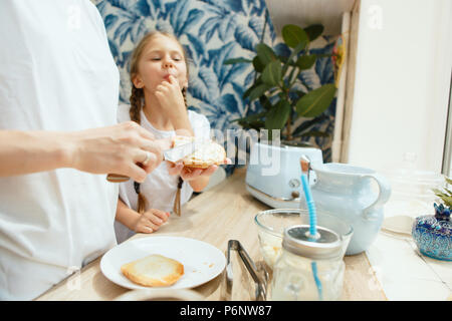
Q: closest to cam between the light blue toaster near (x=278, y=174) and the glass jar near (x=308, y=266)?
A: Measured from the camera, the closer of the light blue toaster near (x=278, y=174) and the glass jar near (x=308, y=266) is the glass jar.
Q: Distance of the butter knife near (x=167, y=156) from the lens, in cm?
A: In this image, the depth of the butter knife near (x=167, y=156) is roughly 72.6cm.
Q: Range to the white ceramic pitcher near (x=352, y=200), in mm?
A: The camera is separated from the white ceramic pitcher near (x=352, y=200) by 691mm.
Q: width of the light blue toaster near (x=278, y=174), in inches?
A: The estimated width of the light blue toaster near (x=278, y=174) is 9.4in.
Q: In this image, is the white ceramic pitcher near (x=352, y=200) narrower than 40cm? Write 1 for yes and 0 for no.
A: 1
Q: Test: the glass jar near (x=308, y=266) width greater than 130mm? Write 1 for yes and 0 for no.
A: 0
